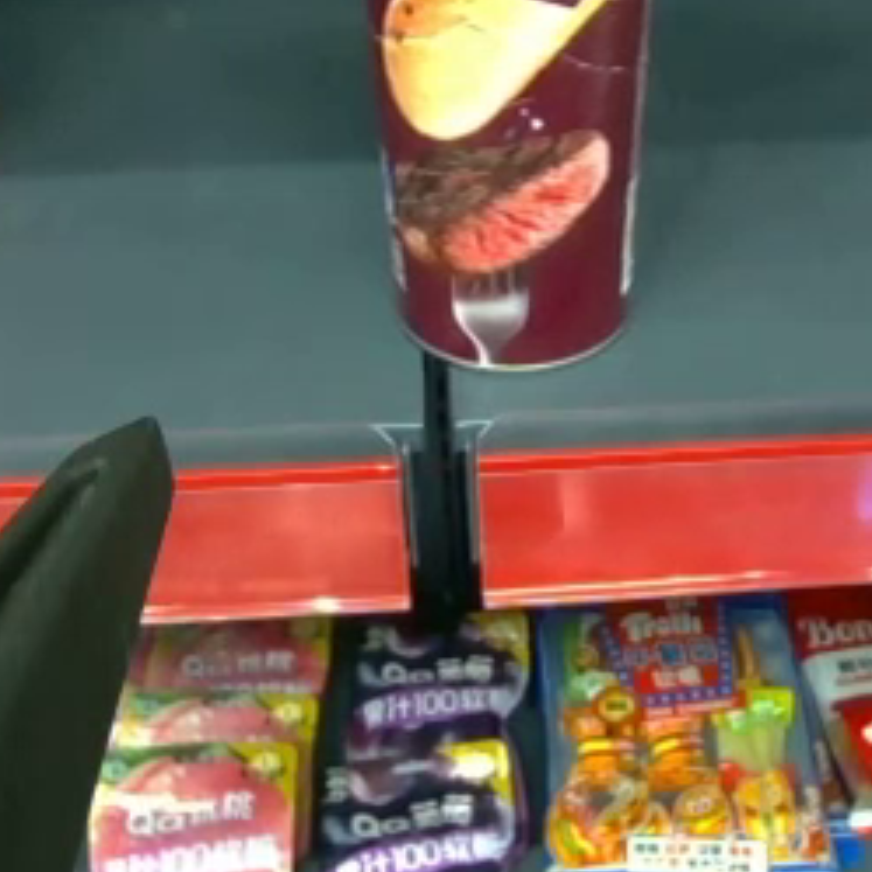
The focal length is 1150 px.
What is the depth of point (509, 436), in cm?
28.4
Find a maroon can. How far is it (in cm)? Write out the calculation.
Pixel: (506, 96)
Edges: (383, 117), (639, 117)
Size in pixels = 639 − 383 = 256 px
Physical size ≈ 5.7 cm
Depth = focal length × physical size ÷ size in pixels = 1150 × 5.7 ÷ 256 = 25.6 cm
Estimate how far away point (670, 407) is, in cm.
29.5
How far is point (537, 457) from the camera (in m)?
0.280
